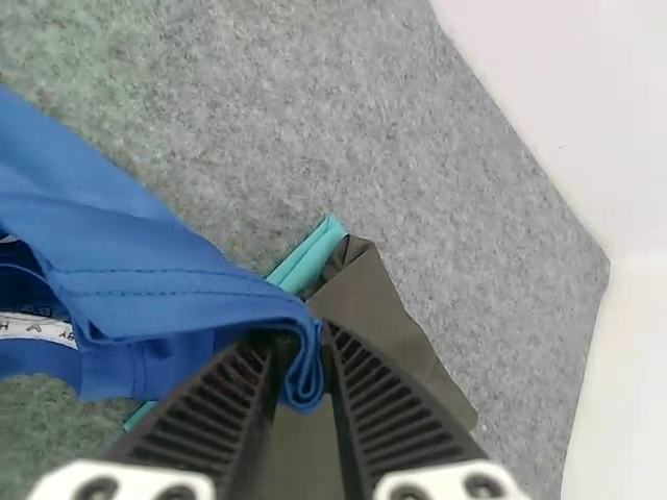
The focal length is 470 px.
Of the dark olive shirt near (x=365, y=302) and the surface at (x=485, y=35), the shallower in depth is the dark olive shirt near (x=365, y=302).
The teal shirt near (x=303, y=261) and the surface at (x=592, y=209) are 39 centimetres apart.
The Euclidean distance from the dark olive shirt near (x=365, y=302) to the surface at (x=128, y=34) measures 20 centimetres.
The teal shirt near (x=303, y=261) appears at a camera distance of 29 centimetres.
From where the picture was taken, the surface at (x=380, y=121) is about 36 centimetres away.
